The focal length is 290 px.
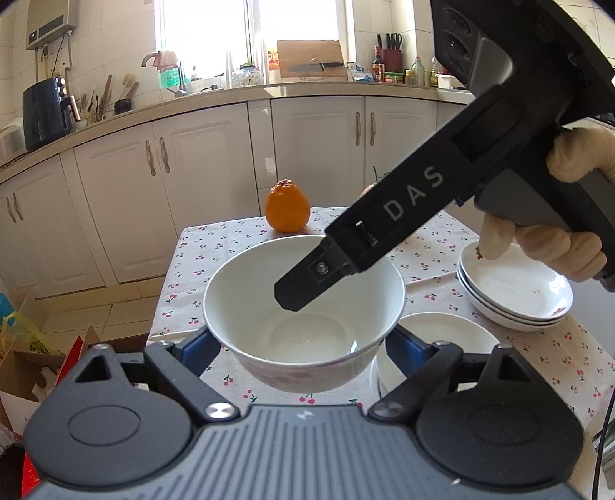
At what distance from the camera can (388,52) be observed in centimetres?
123.7

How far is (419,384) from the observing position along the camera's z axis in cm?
7.0

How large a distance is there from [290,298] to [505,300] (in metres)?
0.33

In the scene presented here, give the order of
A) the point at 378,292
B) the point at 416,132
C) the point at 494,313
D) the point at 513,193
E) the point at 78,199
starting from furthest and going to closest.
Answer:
the point at 416,132 > the point at 78,199 > the point at 494,313 > the point at 378,292 > the point at 513,193

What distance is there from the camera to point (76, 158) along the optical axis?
2.723 feet

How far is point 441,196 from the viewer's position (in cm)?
7.5

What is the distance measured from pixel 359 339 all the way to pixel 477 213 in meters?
1.12

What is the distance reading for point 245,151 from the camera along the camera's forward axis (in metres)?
1.03

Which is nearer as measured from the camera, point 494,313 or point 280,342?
point 280,342

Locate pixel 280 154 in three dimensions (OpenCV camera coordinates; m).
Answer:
(-0.095, -0.407, 1.066)

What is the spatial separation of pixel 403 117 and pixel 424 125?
0.12 m

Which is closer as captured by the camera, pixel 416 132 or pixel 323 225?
pixel 323 225

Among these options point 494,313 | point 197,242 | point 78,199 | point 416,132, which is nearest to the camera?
point 494,313

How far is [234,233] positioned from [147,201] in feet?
2.41

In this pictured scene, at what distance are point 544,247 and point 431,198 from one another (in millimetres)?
82

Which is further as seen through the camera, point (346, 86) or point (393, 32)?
point (393, 32)

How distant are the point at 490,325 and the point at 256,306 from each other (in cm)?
28.9

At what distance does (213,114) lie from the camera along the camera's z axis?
3.016 ft

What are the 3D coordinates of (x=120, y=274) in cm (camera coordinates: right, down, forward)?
(-86.7, 7.5, 114.8)

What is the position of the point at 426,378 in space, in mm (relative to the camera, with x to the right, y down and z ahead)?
(36, 35, 73)

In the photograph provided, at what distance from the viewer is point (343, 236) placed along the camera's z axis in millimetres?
87

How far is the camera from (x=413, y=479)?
37 millimetres

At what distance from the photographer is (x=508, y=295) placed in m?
0.32
